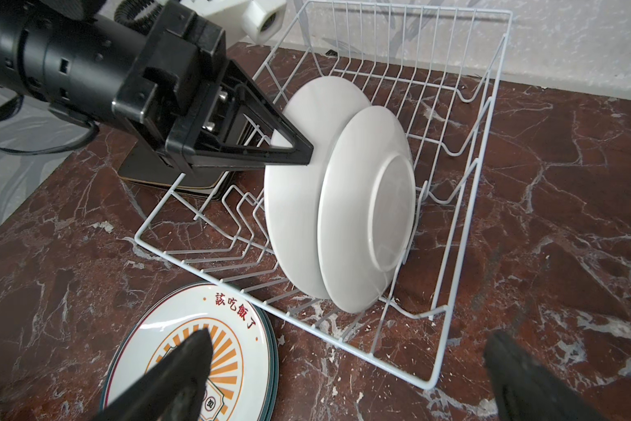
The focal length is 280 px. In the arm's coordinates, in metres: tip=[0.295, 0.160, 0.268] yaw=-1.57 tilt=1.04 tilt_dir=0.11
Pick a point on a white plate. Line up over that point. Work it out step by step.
White plate: pixel (366, 202)
Where the gripper would land: (374, 360)
Gap right in the image ≈ 0.003 m
Gap up in the image ≈ 0.115 m
Image right, in the arm's axes = (cos(yaw), sin(yaw)) = (cos(-1.57), sin(-1.57)) = (0.001, -1.000)
Image up, in the arm's axes = (-sin(yaw), cos(yaw)) = (1.000, 0.001)
Move = gap right · image right + gap up · image up = 0.003 · (0.001, -1.000) + 0.115 · (1.000, 0.001) = (0.115, -0.003) m
Goal = tip + move = (0.295, 0.160) + (0.115, -0.003) = (0.410, 0.157) m
Length of the move = √(0.115² + (-0.003)²) = 0.115 m
Lined up before the move (within 0.02 m)? 0.115 ≥ 0.02, so no
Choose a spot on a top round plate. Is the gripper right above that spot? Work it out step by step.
Top round plate: pixel (197, 307)
Where the gripper would land: (374, 360)
Gap right in the image ≈ -0.232 m
Gap up in the image ≈ 0.060 m
Image right, in the arm's axes = (cos(yaw), sin(yaw)) = (cos(-1.57), sin(-1.57)) = (0.001, -1.000)
Image up, in the arm's axes = (-sin(yaw), cos(yaw)) = (1.000, 0.001)
Move = gap right · image right + gap up · image up = -0.232 · (0.001, -1.000) + 0.060 · (1.000, 0.001) = (0.060, 0.232) m
Goal = tip + move = (0.295, 0.160) + (0.060, 0.232) = (0.355, 0.392) m
Length of the move = √(0.060² + 0.232²) = 0.240 m
Lined up (within 0.02 m)? 0.240 ≥ 0.02, so no
